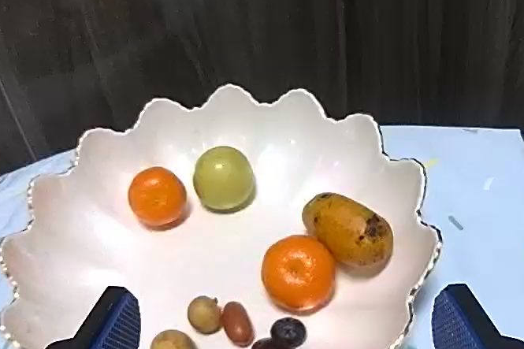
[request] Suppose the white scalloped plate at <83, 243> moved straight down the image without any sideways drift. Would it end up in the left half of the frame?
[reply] Yes.
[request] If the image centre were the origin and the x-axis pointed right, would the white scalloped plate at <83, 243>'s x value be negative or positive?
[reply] Negative.
